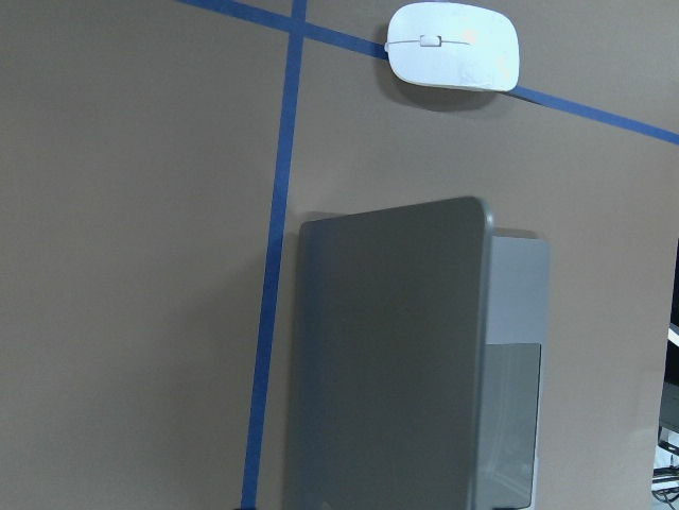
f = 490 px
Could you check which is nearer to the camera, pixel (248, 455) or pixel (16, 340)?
Pixel (16, 340) is nearer.
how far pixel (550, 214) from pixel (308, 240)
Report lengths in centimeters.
I get 22.1 cm.
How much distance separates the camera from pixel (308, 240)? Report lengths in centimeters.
Looks like 30.6 cm.
